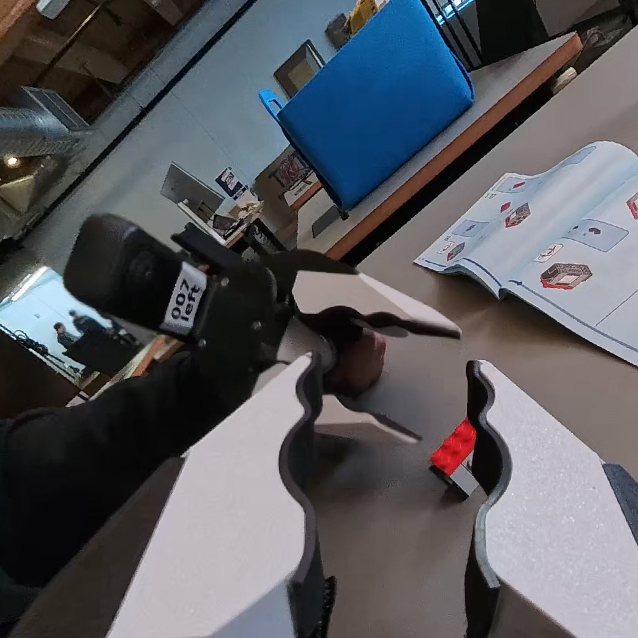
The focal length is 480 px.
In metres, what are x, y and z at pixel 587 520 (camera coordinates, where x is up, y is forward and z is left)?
(-0.034, 0.070, -0.045)

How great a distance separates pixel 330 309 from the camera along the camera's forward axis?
10.64 inches

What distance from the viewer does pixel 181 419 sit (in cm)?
37.6

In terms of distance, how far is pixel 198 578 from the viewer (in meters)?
0.068

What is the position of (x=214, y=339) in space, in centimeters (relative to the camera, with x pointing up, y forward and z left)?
(-1.6, 30.8, 6.1)

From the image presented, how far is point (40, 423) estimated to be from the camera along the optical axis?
418mm

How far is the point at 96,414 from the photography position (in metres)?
0.399

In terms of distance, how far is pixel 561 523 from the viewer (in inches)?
2.77

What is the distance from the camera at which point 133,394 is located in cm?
39.5

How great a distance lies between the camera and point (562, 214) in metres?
0.315

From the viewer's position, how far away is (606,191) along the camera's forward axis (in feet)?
1.019

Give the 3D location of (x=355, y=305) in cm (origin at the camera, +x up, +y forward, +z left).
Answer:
(0.5, 26.0, -2.1)
